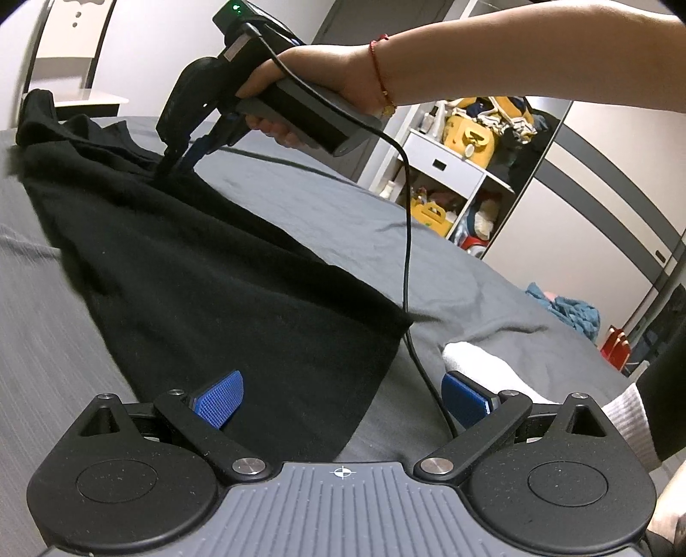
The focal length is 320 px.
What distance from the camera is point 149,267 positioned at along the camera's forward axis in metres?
0.19

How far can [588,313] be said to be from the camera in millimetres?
1230

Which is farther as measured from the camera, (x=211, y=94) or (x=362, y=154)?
(x=362, y=154)

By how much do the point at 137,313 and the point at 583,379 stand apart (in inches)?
23.63

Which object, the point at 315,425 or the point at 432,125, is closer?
the point at 315,425

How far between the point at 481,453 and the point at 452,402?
0.179 feet

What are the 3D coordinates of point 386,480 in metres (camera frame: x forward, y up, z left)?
(0.060, -0.039, -0.010)

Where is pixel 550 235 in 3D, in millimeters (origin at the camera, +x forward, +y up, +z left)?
(1463, 332, -1150)

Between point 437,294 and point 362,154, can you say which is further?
point 362,154

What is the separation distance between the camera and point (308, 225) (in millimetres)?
386

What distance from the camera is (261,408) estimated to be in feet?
0.52

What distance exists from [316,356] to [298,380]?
26mm

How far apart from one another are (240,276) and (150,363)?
0.11 m

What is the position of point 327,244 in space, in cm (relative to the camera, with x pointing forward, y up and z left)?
(36.6, 6.0, 1.6)

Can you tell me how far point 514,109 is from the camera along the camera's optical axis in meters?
1.41

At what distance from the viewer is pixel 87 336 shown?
13.5 cm

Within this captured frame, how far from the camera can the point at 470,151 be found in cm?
153.0

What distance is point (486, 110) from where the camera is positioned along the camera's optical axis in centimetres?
146.3

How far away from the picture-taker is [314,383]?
0.19 metres

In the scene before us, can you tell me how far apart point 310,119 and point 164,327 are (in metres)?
0.17

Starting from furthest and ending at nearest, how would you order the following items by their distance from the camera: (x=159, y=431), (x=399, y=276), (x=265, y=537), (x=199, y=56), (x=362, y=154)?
1. (x=362, y=154)
2. (x=199, y=56)
3. (x=399, y=276)
4. (x=159, y=431)
5. (x=265, y=537)

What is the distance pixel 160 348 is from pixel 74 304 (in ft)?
0.22

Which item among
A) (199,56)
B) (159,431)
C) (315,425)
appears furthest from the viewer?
(199,56)
